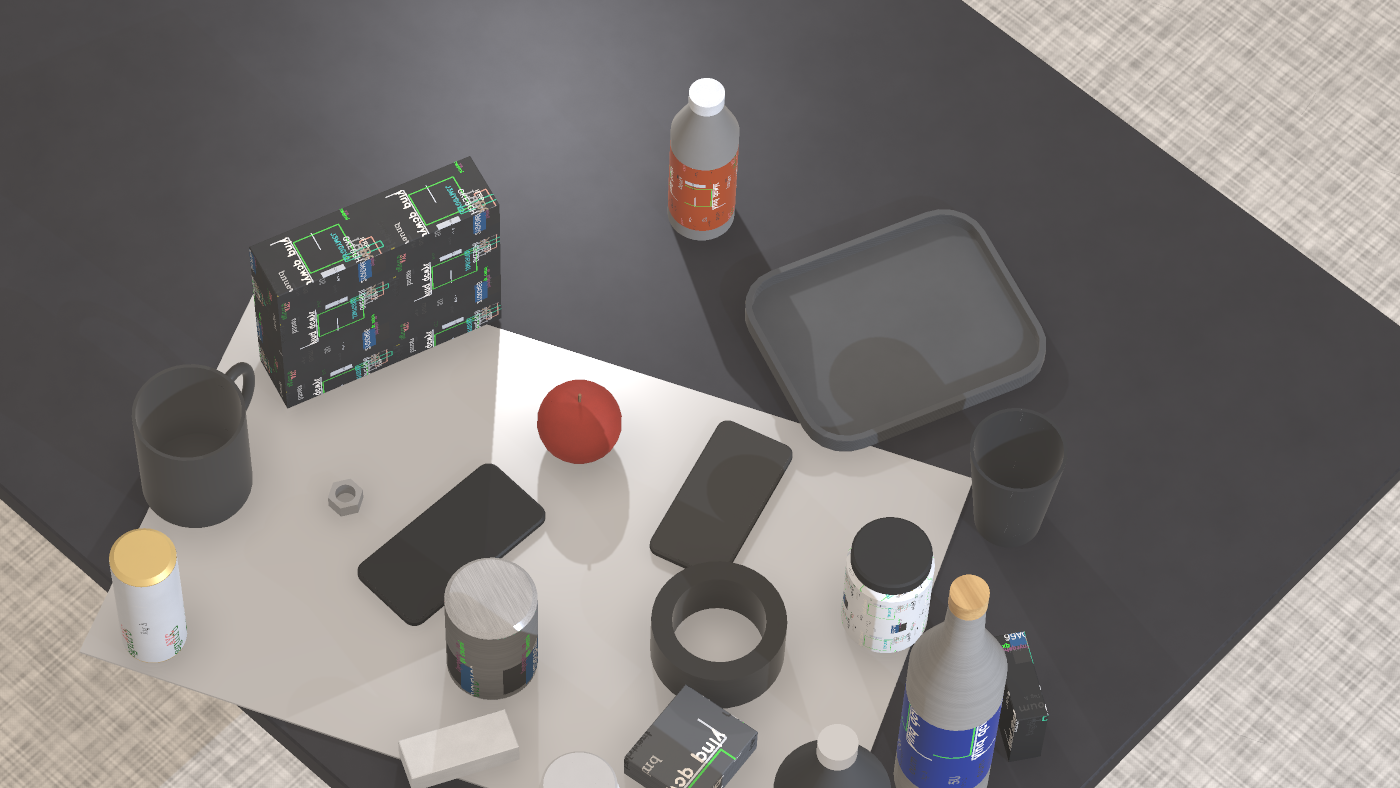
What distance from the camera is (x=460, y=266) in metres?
3.84

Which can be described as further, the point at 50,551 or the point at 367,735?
the point at 50,551

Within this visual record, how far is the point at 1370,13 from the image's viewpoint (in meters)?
5.07

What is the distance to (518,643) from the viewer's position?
3.68m

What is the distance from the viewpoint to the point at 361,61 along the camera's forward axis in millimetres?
4078

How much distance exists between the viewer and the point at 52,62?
13.348 feet

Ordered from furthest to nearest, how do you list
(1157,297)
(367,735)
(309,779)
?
1. (309,779)
2. (1157,297)
3. (367,735)

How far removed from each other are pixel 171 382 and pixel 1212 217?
36.00 inches

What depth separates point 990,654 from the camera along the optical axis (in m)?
3.53

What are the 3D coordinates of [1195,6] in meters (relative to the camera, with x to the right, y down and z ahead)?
(0.540, -0.422, 5.064)

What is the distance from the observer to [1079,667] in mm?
3780

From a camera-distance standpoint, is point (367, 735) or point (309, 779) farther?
point (309, 779)

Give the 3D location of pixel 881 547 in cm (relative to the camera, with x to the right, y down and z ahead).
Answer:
(14.5, 12.2, 370.4)

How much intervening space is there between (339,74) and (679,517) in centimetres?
54.0

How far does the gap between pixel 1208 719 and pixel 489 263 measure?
1096 mm

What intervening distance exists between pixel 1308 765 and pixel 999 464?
882 mm

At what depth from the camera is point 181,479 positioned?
3757 millimetres

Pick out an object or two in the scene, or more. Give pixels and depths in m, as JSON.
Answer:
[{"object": "jar", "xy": [887, 585], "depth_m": 3.687}]
